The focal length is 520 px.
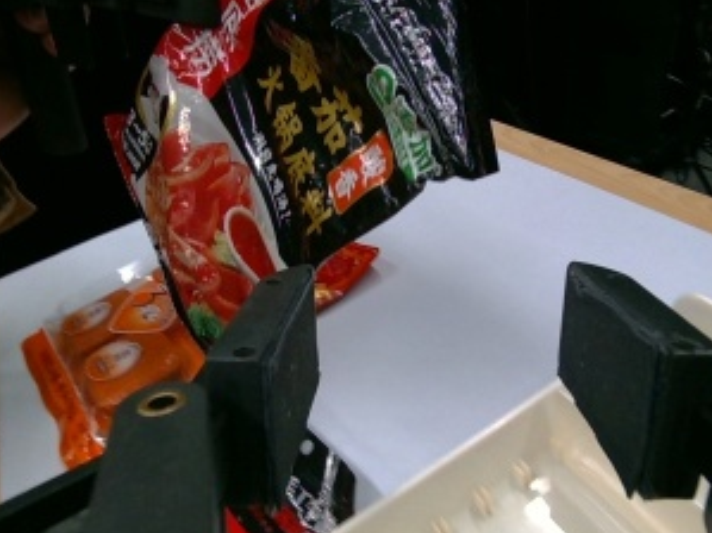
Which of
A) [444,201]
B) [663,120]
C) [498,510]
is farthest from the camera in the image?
[663,120]

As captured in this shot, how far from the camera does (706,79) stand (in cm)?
158.2

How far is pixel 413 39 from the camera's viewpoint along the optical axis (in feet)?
0.593

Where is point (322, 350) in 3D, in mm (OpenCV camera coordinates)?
(-23, 60, 373)

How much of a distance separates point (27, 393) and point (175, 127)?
267mm

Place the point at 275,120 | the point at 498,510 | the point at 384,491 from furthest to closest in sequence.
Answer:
the point at 384,491 → the point at 498,510 → the point at 275,120

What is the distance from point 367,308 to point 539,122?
139.2cm

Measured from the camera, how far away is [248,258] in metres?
0.250

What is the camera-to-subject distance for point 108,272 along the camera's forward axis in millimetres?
503

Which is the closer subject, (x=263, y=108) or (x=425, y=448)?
(x=263, y=108)

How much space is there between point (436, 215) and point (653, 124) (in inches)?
52.36

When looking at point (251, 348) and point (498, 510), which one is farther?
point (498, 510)

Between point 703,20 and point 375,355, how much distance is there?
1.770 m

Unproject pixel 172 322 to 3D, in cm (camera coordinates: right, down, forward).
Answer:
(-13.7, 4.2, 40.0)

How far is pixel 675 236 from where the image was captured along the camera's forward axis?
1.271 feet

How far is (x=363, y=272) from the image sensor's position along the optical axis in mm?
426

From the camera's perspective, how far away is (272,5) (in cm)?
21.7

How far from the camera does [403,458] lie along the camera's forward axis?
0.292 meters

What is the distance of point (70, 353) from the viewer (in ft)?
1.302

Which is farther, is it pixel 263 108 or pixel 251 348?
pixel 263 108

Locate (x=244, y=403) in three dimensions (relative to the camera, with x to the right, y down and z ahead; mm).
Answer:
(-15, 19, 71)

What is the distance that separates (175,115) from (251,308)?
0.197 metres
